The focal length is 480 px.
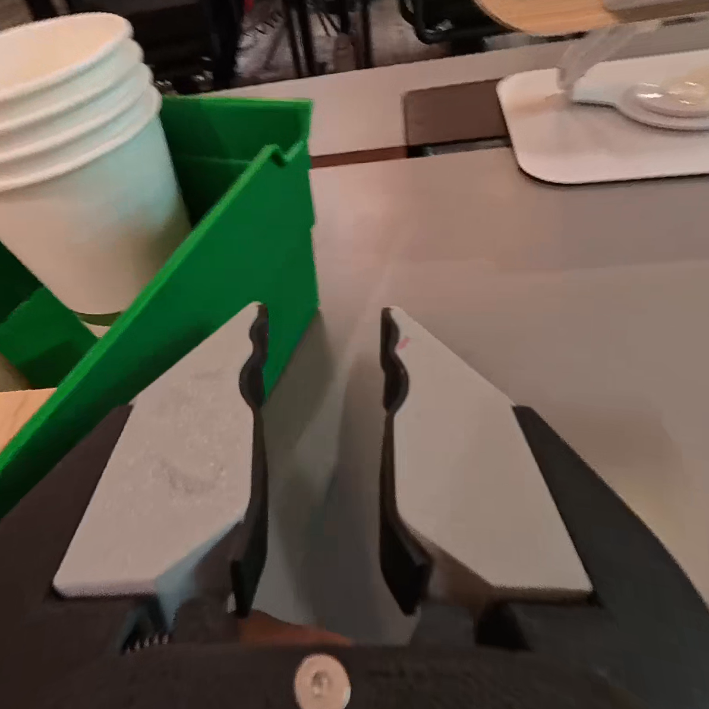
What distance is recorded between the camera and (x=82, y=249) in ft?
0.599

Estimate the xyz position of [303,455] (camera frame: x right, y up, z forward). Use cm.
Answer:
(-2.2, -4.3, 20.1)

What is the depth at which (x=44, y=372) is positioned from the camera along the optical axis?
246 millimetres

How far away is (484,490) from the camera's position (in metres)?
0.078

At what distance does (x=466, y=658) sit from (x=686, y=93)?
405 millimetres

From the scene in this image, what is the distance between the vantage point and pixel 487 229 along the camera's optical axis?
28.4cm

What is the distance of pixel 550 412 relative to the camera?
202 millimetres

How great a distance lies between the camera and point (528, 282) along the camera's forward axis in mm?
252

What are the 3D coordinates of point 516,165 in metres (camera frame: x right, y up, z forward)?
(0.105, 0.125, 0.324)

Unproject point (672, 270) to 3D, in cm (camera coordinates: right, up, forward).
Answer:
(15.5, 4.2, 24.6)

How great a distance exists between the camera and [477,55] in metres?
0.451

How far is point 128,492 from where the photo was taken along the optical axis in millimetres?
74

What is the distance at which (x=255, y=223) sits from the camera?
0.540 feet
